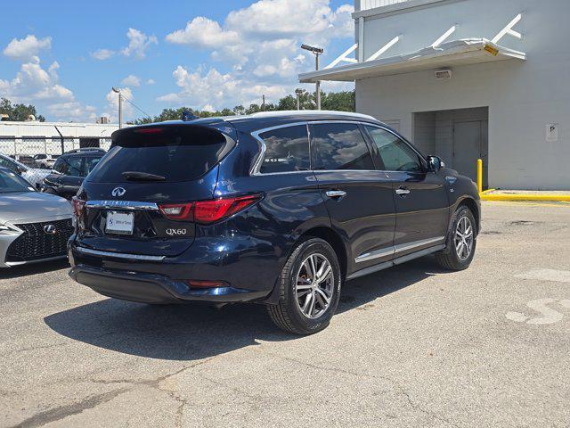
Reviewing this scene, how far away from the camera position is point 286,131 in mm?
5191

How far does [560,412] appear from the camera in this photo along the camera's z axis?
3523 mm

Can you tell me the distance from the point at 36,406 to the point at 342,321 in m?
2.66

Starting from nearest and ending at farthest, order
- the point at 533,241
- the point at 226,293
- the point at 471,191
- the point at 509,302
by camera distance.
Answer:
1. the point at 226,293
2. the point at 509,302
3. the point at 471,191
4. the point at 533,241

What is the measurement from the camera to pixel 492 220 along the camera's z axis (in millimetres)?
12320

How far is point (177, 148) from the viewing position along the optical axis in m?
4.83

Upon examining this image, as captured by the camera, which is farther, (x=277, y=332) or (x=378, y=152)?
(x=378, y=152)

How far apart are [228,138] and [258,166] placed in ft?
1.05

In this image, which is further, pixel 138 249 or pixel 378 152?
pixel 378 152

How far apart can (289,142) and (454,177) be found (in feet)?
9.44

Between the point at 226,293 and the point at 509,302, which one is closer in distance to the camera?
the point at 226,293

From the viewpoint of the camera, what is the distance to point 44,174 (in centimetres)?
1412

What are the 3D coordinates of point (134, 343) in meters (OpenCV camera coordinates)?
(-1.25, 1.07, 4.99)

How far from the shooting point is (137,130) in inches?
201

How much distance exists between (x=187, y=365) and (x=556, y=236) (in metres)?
7.52

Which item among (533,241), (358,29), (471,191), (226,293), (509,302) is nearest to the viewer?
(226,293)

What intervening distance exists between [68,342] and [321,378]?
7.37ft

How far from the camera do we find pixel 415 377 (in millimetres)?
4090

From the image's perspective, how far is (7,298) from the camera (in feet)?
21.7

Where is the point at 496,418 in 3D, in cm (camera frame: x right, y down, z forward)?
(121, 117, 346)

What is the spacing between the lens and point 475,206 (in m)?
7.69

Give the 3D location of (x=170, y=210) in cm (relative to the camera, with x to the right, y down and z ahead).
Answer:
(-85, -2, 448)

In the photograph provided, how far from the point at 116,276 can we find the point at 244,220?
112cm
